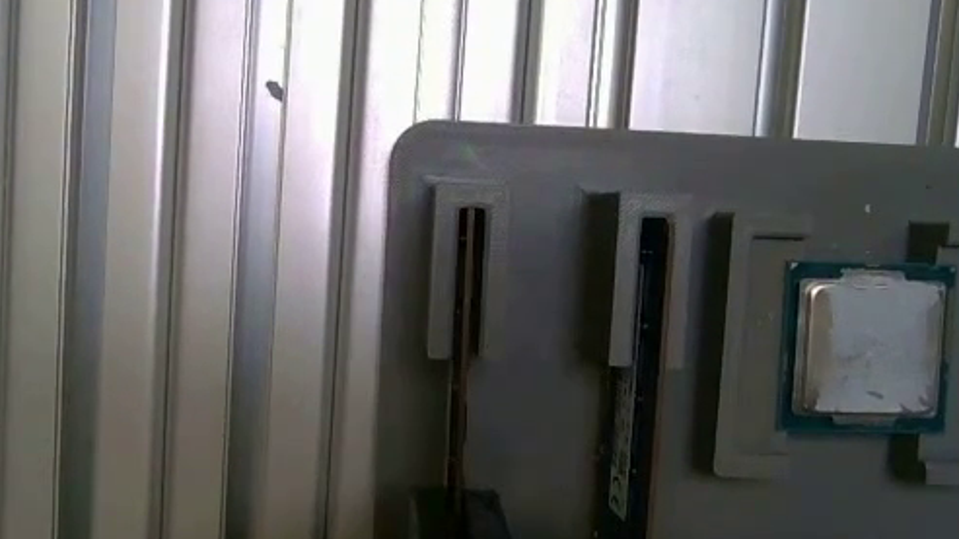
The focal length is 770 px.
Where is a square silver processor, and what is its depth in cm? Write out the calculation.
Pixel: (870, 323)
Edges: (864, 418), (874, 270)
Apparent size = sqrt((874 - 864)^2 + (418 - 270)^2) = 148 px
Real size: about 3.2 cm
Distance = focal length * real size / apparent size = 770 * 3.2 / 148 = 16.6 cm
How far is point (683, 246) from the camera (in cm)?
14.9
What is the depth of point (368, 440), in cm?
17.8
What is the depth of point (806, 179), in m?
0.169
